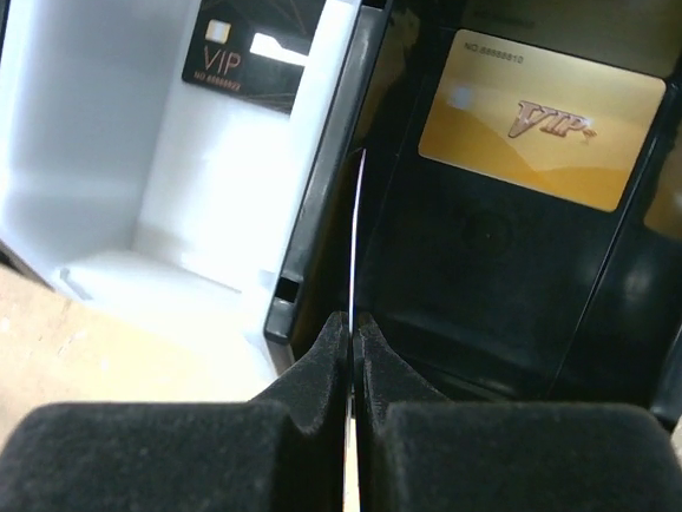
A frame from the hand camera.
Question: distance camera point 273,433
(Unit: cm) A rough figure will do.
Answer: 3 centimetres.

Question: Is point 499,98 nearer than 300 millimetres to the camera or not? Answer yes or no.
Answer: Yes.

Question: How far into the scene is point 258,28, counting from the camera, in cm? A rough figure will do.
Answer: 22 centimetres.

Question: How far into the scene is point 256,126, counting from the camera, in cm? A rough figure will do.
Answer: 22 centimetres.

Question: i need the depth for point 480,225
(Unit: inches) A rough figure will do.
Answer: 8 inches.

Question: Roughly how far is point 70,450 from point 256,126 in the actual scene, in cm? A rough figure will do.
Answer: 21 centimetres.

